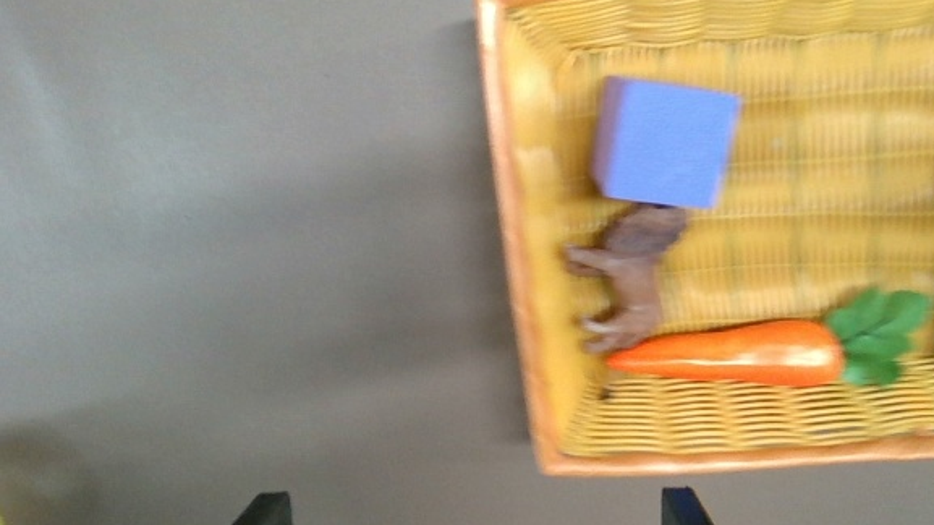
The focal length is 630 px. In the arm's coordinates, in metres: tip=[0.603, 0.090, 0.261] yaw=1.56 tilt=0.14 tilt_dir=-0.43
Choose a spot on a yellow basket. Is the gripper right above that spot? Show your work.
Yellow basket: pixel (868, 55)
Where the gripper would land: (518, 293)
Gap right in the picture ≈ 0.210 m
Gap up in the picture ≈ 0.128 m
Picture right, in the arm's axes = (cos(yaw), sin(yaw)) = (cos(1.56), sin(1.56)) = (0.011, 1.000)
Picture up, in the arm's axes = (-sin(yaw), cos(yaw)) = (-1.000, 0.011)
Move = gap right · picture right + gap up · picture up = 0.210 · (0.011, 1.000) + 0.128 · (-1.000, 0.011) = (-0.126, 0.211) m
Goal = tip + move = (0.603, 0.090) + (-0.126, 0.211) = (0.477, 0.301) m
Distance to move = √((-0.126)² + 0.211²) = 0.246 m
Lined up (within 0.02 m)? 0.246 ≥ 0.02, so no
